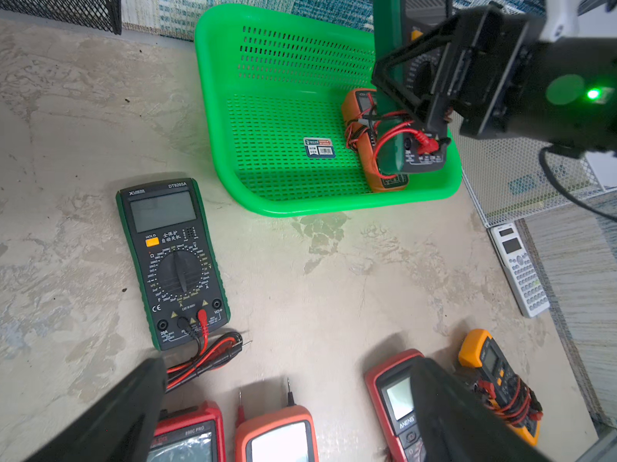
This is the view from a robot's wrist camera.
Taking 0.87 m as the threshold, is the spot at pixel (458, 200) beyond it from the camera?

no

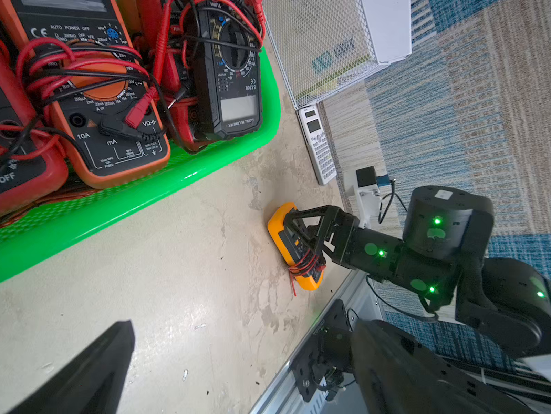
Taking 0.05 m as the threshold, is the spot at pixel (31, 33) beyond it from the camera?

yes

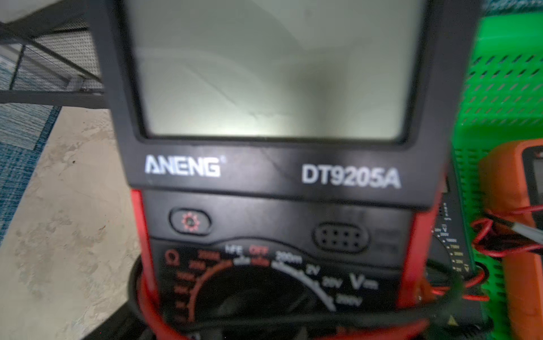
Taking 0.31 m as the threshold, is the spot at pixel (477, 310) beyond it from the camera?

no

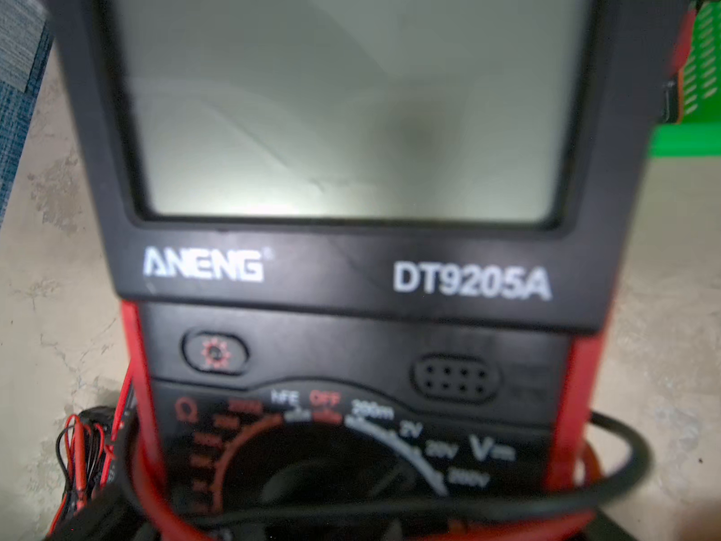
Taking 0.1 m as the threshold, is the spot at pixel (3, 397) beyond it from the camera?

yes

